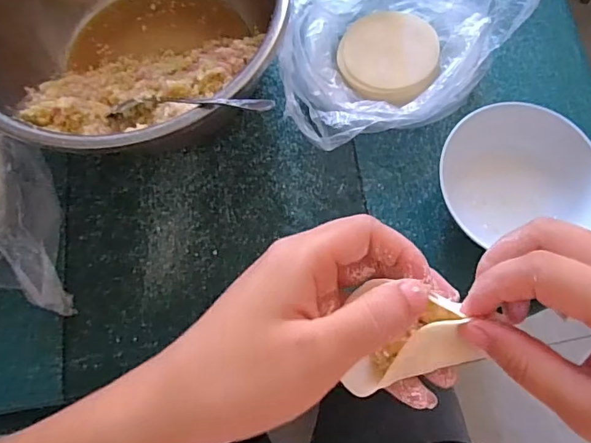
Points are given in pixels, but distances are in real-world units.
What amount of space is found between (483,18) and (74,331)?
430 millimetres

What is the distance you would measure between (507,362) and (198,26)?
40.8cm

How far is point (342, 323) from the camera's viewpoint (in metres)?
0.179

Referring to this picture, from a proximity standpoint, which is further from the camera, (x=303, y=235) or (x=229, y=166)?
(x=229, y=166)

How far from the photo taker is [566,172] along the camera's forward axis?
0.357 m

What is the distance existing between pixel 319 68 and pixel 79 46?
9.37 inches

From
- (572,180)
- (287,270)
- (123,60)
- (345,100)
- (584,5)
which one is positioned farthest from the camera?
(584,5)

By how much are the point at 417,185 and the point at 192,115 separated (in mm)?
202

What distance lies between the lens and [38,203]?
39.2cm

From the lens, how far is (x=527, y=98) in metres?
0.427

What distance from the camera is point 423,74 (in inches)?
15.96

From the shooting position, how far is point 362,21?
1.376 feet

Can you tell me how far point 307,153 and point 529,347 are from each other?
0.276m

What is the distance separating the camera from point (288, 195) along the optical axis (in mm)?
423

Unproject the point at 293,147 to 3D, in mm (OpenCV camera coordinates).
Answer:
(-1, -68, 432)

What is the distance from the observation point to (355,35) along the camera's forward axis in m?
0.419

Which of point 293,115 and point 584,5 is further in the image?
point 584,5

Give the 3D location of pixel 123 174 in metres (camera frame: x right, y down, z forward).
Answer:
(-0.148, -0.044, 0.436)

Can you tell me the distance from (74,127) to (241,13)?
19.2 centimetres

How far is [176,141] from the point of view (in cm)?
43.9

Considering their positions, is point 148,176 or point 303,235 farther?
point 148,176

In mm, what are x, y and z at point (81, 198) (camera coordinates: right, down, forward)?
(-182, -23, 435)

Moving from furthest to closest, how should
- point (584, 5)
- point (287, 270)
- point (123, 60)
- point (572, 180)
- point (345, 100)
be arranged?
point (584, 5), point (123, 60), point (345, 100), point (572, 180), point (287, 270)
